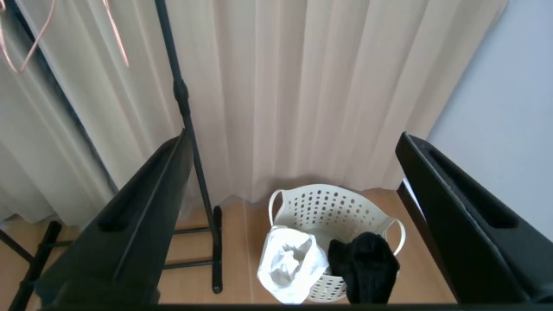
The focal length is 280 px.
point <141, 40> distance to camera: 0.830m
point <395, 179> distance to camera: 1.460m
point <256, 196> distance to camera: 1.397m
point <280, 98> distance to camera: 1.037m
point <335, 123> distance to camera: 1.141m
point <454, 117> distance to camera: 1.096m
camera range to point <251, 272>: 1.207m
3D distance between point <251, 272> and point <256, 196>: 0.357m
